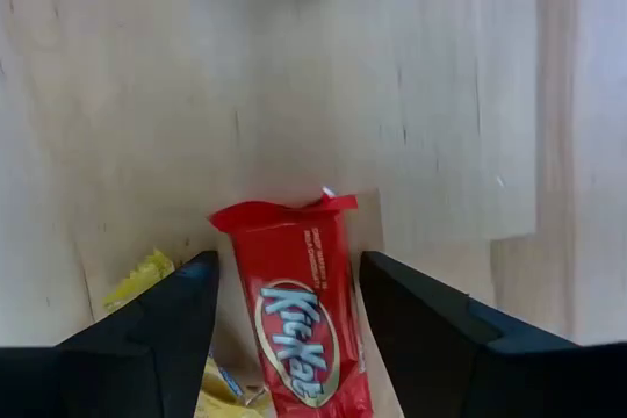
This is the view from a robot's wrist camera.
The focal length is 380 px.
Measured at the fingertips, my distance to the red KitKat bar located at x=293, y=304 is 17 millimetres.
